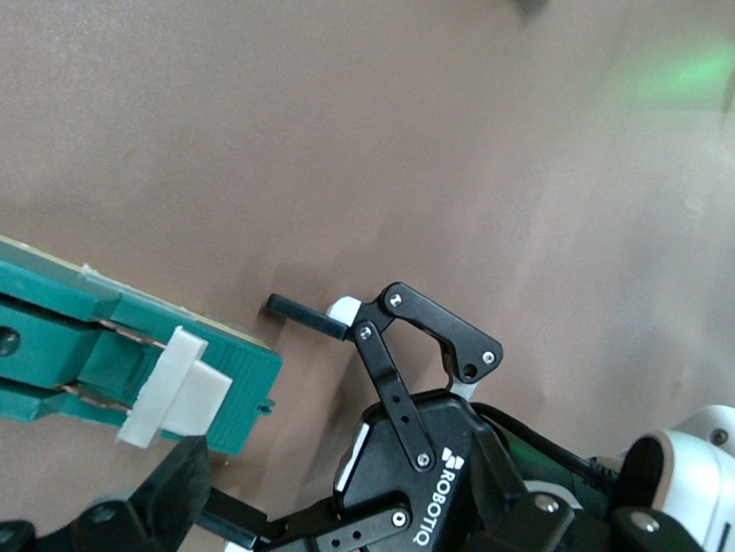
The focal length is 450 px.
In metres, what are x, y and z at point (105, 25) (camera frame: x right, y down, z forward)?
(-0.098, -0.093, 0.163)

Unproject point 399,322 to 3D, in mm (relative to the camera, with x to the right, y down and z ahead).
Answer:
(16, 25, 249)

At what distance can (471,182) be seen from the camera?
26.1 centimetres

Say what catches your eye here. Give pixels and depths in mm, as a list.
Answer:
- toggle (172, 392): 148 mm

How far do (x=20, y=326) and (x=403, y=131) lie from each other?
0.603ft

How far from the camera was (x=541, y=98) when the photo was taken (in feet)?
0.928

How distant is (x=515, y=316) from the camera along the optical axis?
295mm

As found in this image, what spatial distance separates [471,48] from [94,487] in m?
0.282

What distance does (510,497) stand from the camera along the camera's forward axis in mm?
112

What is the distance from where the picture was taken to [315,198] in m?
0.213

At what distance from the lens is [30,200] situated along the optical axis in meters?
0.158

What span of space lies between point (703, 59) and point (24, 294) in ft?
1.620

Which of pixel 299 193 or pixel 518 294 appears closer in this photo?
pixel 299 193

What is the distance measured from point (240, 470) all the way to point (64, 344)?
4.44 inches

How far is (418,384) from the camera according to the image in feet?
0.861

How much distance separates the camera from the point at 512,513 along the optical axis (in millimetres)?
101

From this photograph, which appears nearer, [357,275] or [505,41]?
[357,275]

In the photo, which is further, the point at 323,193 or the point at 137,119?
the point at 323,193
